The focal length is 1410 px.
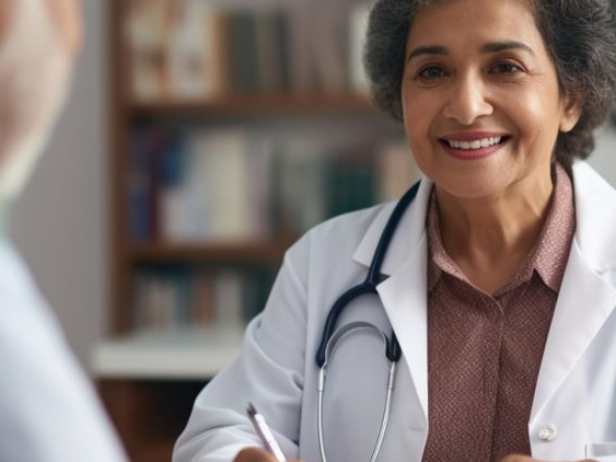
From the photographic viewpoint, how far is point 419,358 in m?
1.94

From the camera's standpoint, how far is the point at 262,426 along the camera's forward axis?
155 cm

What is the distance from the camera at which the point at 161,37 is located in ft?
13.4

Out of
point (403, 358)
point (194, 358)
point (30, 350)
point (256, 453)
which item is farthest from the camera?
point (194, 358)

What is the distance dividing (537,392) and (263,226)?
2.35 m

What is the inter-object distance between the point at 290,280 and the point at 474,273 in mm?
264

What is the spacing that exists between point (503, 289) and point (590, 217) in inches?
6.4

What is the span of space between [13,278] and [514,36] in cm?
136

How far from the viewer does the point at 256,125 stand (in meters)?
4.37

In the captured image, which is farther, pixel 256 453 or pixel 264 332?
pixel 264 332

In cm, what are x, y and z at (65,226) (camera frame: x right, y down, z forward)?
(-76, -2, 437)

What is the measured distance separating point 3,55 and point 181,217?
3256 mm

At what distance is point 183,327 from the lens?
422cm

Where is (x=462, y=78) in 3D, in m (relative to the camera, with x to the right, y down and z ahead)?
(0.22, -0.21, 1.99)

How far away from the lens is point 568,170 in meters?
2.14

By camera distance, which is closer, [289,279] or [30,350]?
[30,350]

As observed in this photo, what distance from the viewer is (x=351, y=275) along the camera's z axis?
80.7 inches

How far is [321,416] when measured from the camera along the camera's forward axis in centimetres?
195

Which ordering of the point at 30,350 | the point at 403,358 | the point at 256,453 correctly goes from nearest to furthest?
the point at 30,350, the point at 256,453, the point at 403,358

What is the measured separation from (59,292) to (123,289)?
326 millimetres

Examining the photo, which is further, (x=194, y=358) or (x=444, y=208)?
(x=194, y=358)

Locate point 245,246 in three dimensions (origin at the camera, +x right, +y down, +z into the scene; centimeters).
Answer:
(-18, 5, 409)

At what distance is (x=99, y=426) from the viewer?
746 mm
